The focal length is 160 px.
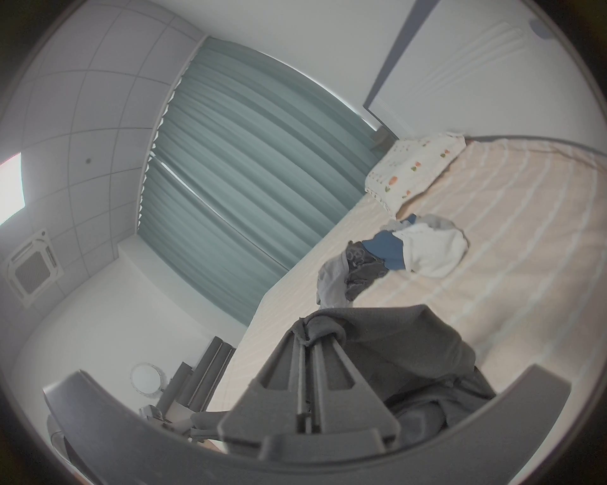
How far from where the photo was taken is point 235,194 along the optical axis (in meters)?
1.665

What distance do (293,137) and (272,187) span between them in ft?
1.687

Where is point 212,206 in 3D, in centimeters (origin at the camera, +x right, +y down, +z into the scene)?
(-107.7, -43.4, 176.8)

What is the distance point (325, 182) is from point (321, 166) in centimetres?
15.5

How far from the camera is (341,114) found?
3.906ft

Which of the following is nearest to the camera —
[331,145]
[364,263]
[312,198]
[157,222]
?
[364,263]

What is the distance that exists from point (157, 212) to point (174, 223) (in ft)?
1.298

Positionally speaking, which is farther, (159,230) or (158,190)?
(159,230)

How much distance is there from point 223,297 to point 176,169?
78.52 inches

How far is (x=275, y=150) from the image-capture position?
4.638ft

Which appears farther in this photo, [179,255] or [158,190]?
[179,255]

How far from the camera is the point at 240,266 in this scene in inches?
81.85

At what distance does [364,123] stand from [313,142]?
493mm

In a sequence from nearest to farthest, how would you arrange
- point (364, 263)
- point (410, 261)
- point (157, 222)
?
point (410, 261) → point (364, 263) → point (157, 222)

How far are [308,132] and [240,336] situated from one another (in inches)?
121.59

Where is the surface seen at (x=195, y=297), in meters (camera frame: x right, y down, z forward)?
(-1.841, 0.939, 2.408)

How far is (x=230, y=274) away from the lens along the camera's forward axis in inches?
85.68

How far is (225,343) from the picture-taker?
227.4 centimetres

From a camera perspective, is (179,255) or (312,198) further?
(179,255)

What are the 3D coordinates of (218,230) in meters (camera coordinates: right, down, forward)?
(-1.047, -0.156, 1.893)

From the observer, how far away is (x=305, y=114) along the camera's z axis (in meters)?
1.233

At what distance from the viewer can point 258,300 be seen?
90.49 inches

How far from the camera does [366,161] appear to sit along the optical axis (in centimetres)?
133.4
